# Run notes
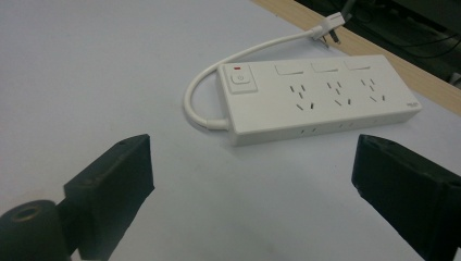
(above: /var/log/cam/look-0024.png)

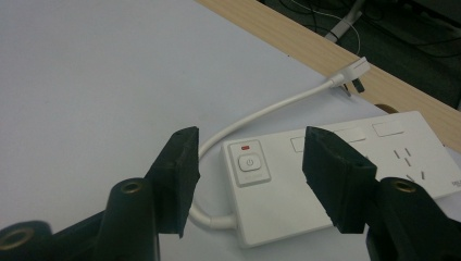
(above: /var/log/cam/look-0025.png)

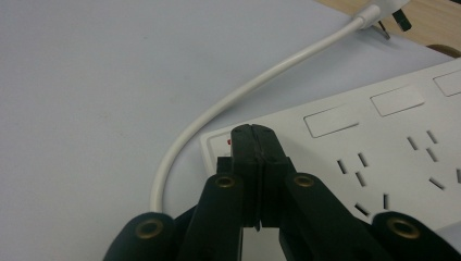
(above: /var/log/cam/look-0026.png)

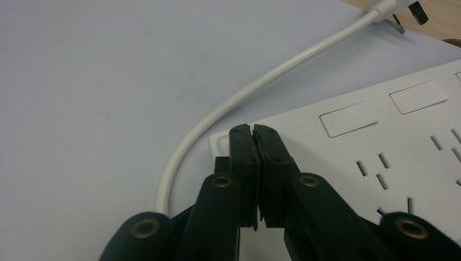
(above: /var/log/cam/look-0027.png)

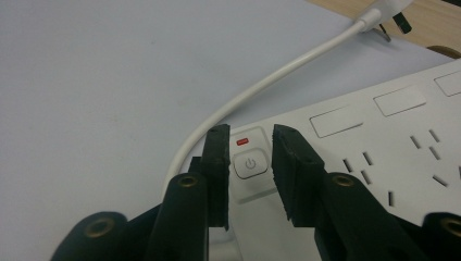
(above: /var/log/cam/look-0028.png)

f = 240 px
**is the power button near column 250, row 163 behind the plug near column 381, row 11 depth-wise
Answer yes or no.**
no

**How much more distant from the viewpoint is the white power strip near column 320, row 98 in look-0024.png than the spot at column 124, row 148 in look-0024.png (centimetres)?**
15.9 centimetres

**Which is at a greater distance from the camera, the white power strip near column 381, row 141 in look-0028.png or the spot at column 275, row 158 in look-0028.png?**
the white power strip near column 381, row 141 in look-0028.png

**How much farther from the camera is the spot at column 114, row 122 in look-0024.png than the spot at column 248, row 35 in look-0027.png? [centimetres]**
4.1 centimetres

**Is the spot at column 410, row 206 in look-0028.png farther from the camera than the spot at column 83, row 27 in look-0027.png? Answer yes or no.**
no

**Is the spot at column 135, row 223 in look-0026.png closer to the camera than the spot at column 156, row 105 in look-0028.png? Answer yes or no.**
yes

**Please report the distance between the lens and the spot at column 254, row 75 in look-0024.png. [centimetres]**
24.4 centimetres

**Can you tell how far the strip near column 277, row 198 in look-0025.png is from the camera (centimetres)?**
18.6 centimetres

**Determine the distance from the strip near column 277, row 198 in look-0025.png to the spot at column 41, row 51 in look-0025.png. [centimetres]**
29.3 centimetres

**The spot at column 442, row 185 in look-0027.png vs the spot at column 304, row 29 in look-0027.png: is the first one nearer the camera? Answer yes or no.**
yes

